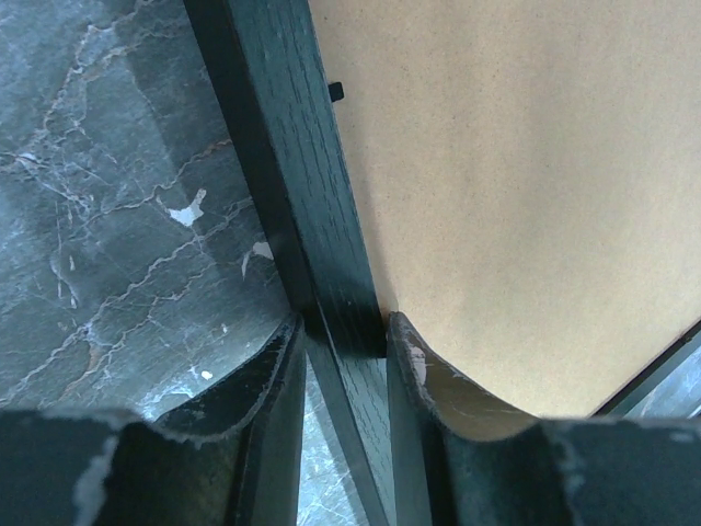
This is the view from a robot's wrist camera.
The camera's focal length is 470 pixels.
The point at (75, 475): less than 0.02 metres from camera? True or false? False
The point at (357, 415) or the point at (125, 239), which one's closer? The point at (125, 239)
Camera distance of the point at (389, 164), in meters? About 0.137 metres
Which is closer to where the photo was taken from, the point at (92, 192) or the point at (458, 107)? The point at (92, 192)
